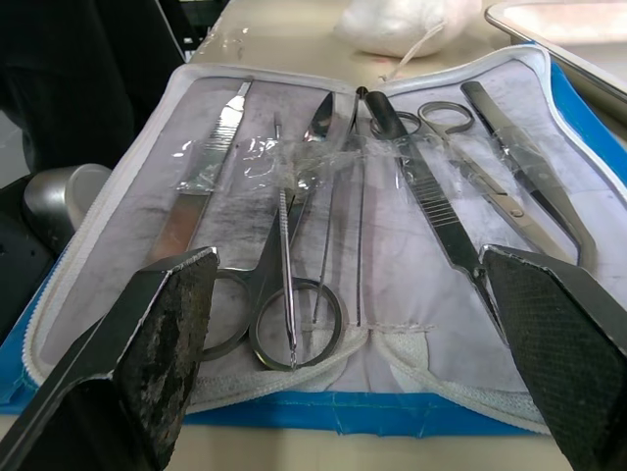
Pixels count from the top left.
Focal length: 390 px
the camera and point (510,137) less than 20 cm apart? Format: JSON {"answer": true}
the camera and the instruments near (428,188) less than 20 cm apart? Format: JSON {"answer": true}
the camera and point (293,74) less than 40 cm apart? Format: JSON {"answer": true}
the camera and point (138,352) less than 14 cm apart? Format: JSON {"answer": true}
the camera and point (529,236) less than 6 cm apart? Format: JSON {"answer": false}
the camera and point (130,302) less than 12 cm apart? Format: JSON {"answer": true}
